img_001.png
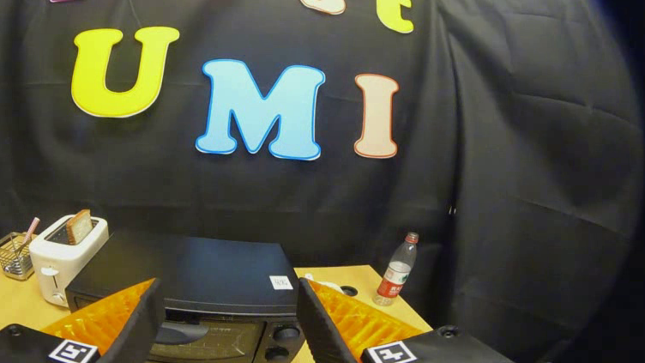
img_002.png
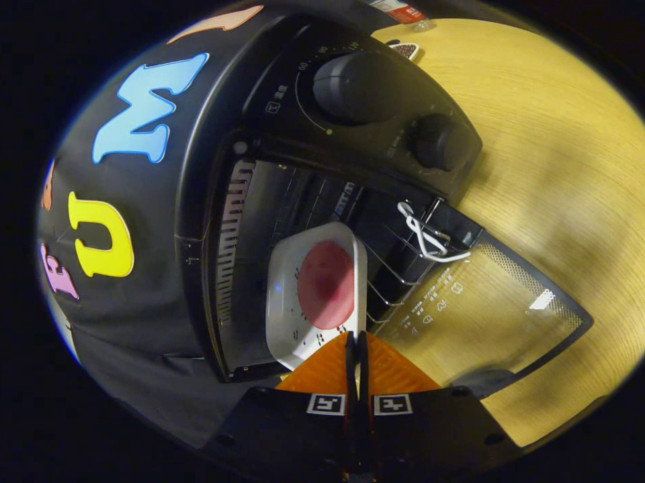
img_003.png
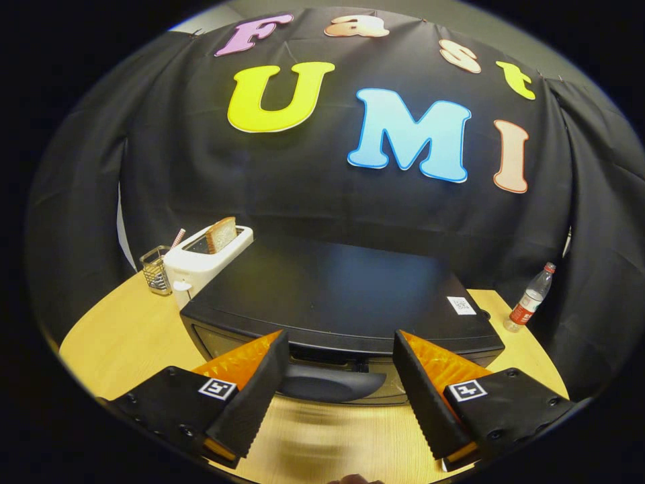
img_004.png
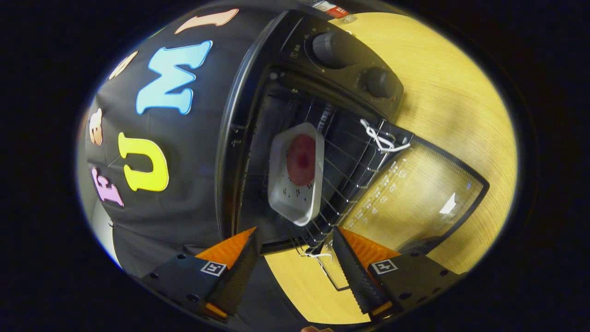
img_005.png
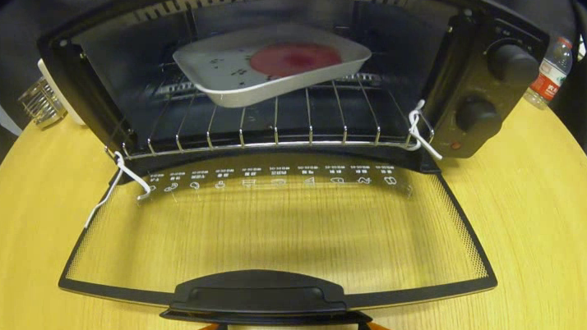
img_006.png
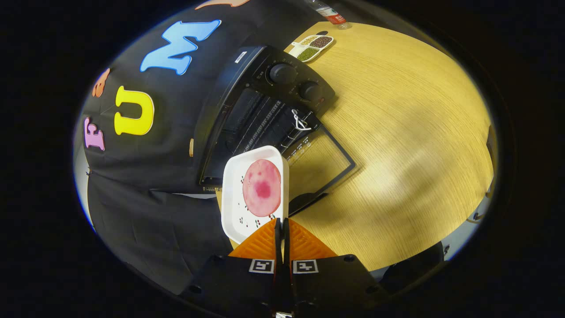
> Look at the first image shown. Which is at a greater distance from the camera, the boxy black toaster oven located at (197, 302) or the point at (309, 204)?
The point at (309, 204).
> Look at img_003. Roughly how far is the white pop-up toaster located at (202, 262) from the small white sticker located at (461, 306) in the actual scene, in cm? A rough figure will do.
36 cm.
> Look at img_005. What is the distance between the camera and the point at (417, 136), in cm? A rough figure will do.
19 cm.
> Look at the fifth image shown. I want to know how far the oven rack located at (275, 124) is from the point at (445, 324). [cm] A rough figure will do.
21 cm.
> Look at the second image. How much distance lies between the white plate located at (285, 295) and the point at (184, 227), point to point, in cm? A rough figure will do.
16 cm.
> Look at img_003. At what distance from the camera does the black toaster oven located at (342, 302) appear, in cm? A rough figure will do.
20 cm.
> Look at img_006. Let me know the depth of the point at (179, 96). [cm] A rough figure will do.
42 cm.
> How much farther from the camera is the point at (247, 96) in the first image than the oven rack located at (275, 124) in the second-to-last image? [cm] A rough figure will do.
48 cm.
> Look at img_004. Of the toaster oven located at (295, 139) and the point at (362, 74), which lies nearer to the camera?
The point at (362, 74).
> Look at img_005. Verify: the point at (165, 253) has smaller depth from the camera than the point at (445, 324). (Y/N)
N.
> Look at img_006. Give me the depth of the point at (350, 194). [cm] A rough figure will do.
21 cm.
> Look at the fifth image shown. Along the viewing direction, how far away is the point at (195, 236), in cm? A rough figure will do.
19 cm.
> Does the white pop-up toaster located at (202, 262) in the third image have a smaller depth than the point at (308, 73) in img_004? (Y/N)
N.
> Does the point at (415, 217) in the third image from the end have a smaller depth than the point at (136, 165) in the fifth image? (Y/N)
Y.
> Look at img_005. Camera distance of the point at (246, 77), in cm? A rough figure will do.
20 cm.
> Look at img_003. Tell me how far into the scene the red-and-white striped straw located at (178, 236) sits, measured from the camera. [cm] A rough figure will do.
43 cm.
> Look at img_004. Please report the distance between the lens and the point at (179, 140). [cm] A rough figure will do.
41 cm.
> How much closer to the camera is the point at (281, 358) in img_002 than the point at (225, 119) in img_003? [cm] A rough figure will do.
31 cm.
